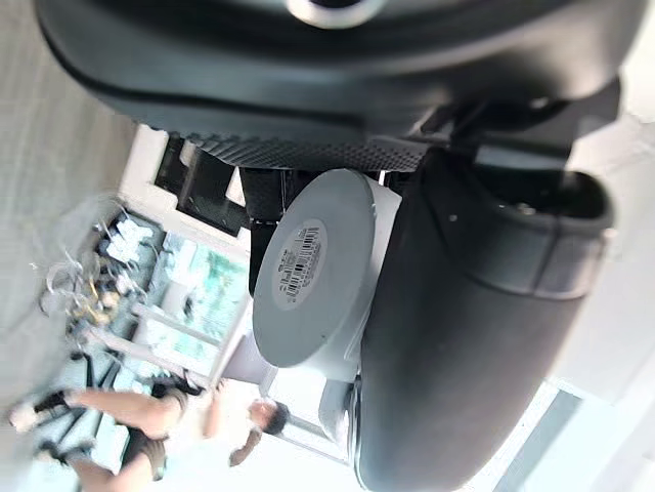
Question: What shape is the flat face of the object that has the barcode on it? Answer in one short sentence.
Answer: The flat face is round.

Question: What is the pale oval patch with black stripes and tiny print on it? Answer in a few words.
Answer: A barcode sticker

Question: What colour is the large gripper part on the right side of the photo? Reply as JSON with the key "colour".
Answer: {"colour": "black"}

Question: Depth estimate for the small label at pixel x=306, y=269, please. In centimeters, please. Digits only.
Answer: 9.0

